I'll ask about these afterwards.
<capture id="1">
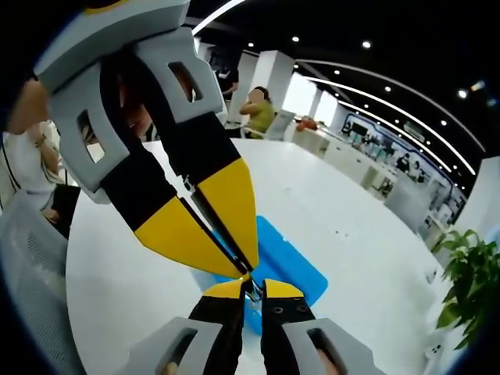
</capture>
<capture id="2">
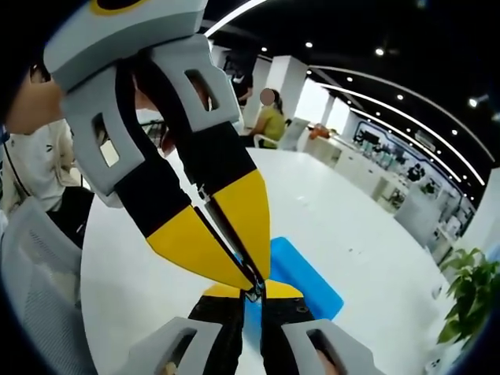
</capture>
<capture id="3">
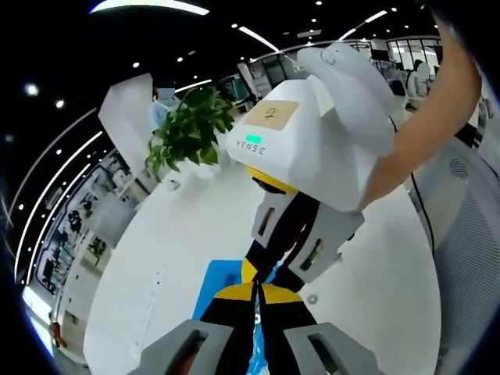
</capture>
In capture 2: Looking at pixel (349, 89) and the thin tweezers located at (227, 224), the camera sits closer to the thin tweezers located at (227, 224).
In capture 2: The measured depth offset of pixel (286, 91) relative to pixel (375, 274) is 3.05 metres.
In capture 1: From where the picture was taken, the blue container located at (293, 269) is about 0.24 metres away.
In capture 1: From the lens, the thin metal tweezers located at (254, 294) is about 0.09 metres away.
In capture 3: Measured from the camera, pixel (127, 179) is 2.36 metres away.
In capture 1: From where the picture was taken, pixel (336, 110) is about 4.79 metres away.
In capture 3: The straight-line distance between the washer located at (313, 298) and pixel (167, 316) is 0.31 metres.
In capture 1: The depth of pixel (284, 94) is 3.48 metres.
